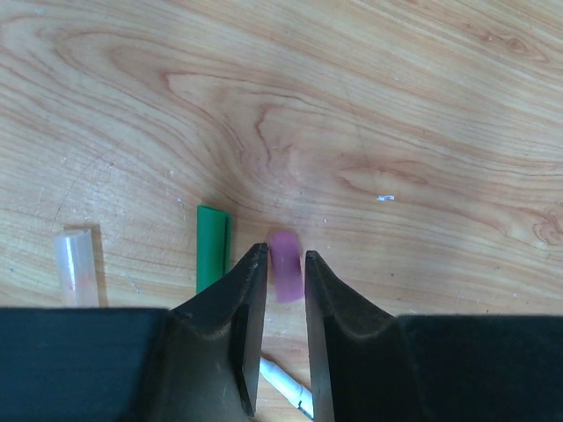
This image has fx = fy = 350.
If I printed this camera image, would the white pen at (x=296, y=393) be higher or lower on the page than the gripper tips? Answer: In the camera image, the white pen at (x=296, y=393) appears lower than the gripper tips.
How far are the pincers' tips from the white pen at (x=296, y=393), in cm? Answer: I'd put it at 7.2 centimeters.
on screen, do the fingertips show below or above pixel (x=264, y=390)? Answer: In the picture, the fingertips are above pixel (x=264, y=390).
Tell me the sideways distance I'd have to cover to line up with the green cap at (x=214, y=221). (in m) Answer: I'd say 0.029 meters left.
